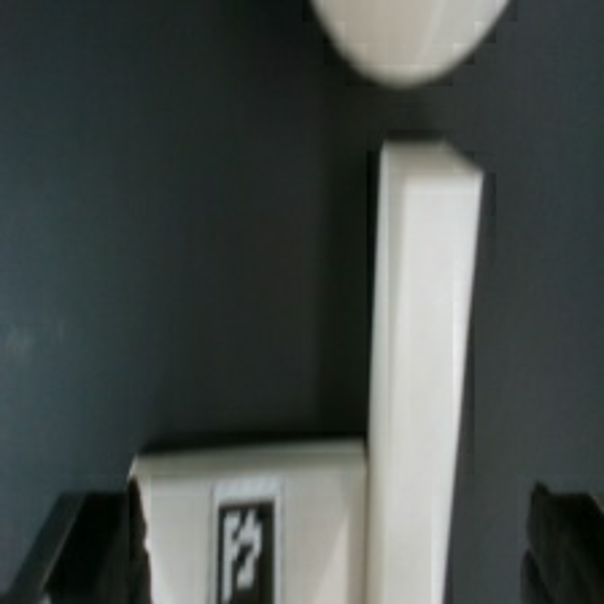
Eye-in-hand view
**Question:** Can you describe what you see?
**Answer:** A long white bar stands out against a dark surface, with a white block bearing a black-and-white marker beside it, a rounded white object above, and dark gripper fingers at the lower corners.

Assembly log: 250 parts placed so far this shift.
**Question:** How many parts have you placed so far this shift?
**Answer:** 250 parts

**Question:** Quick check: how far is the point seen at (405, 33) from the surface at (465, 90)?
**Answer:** 54mm

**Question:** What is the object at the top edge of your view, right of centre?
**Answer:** It is a smooth white object with a rounded end, only partly in view.

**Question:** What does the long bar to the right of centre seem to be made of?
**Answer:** It seems to be made of smooth white plastic.

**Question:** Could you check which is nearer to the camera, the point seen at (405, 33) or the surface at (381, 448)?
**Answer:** The point seen at (405, 33), it seems.

